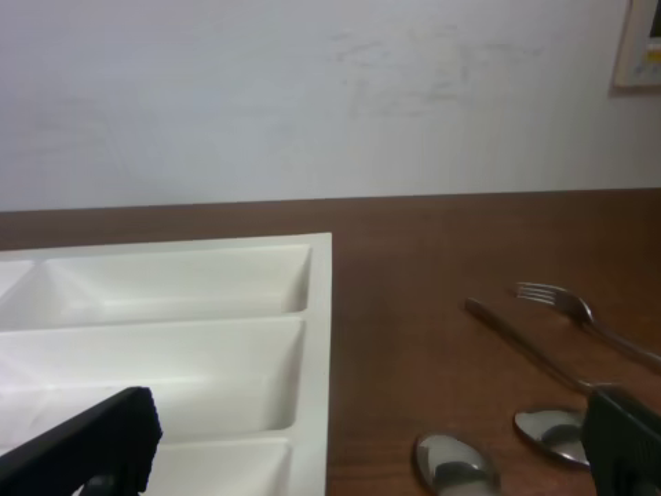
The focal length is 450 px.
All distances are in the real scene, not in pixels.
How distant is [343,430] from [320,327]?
0.069 meters

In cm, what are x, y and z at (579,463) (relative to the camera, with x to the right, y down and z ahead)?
(14.9, 13.0, 25.6)

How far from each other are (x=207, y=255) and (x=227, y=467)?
21.2 centimetres

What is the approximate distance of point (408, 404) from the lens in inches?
12.09

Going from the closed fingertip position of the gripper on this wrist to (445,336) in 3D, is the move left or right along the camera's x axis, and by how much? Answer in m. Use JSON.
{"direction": "right", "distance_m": 0.088}

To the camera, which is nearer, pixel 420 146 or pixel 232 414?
pixel 232 414

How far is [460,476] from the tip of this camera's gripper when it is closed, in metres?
0.203

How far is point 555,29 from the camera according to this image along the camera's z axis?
0.499 meters

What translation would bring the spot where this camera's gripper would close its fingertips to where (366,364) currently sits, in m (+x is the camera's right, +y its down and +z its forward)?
(0.021, 0.055, 0.248)

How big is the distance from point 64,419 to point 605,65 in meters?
0.647

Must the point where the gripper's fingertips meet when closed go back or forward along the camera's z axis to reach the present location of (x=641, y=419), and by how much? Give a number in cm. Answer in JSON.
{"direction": "back", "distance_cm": 2.3}

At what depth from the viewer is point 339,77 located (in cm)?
54.7

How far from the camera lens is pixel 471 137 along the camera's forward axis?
568mm

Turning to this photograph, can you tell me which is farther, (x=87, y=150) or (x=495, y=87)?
(x=87, y=150)

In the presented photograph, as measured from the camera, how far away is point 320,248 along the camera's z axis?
397 millimetres

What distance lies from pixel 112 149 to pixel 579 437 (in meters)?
0.619

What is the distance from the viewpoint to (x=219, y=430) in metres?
0.302

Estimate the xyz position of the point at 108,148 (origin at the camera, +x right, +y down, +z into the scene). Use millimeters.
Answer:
(-294, -133, 616)

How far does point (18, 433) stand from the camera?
31.5 cm

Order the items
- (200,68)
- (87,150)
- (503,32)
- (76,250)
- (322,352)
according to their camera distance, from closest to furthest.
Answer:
(322,352) < (76,250) < (503,32) < (200,68) < (87,150)

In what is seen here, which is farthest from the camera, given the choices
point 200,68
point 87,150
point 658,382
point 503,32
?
point 87,150

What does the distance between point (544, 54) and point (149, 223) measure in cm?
53.3

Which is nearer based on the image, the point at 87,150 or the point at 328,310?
the point at 328,310

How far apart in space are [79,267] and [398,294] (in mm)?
292

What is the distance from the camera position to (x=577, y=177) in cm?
58.4

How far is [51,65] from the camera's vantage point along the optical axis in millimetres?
568

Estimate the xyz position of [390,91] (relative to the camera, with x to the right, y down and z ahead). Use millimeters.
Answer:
(75, -194, 550)
